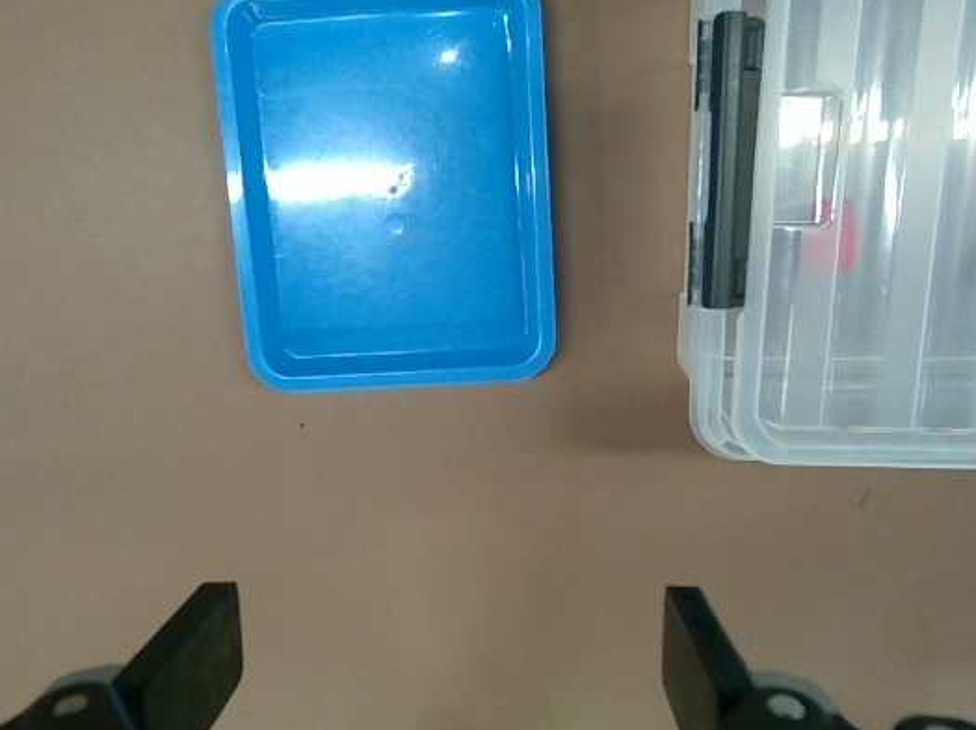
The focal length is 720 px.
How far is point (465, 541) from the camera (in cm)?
67.4
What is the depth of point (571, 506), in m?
0.667
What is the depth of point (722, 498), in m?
0.664
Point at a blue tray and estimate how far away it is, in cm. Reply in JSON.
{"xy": [382, 97], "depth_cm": 60.4}
